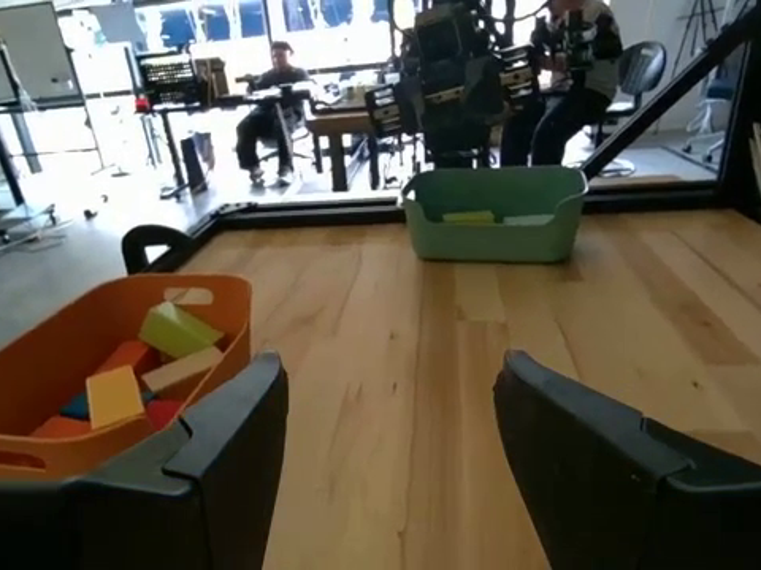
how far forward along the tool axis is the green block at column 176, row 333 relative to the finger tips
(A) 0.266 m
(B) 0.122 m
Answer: (A) 0.266 m
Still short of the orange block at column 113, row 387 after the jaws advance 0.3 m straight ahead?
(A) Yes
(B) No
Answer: (B) No
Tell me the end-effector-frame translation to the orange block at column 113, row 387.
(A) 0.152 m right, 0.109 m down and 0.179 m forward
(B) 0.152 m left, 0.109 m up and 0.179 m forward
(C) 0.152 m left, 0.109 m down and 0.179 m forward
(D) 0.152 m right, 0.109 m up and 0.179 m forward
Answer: (C) 0.152 m left, 0.109 m down and 0.179 m forward
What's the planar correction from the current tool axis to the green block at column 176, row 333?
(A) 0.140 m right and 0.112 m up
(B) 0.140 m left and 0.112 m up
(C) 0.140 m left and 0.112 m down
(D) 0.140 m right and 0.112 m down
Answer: (C) 0.140 m left and 0.112 m down
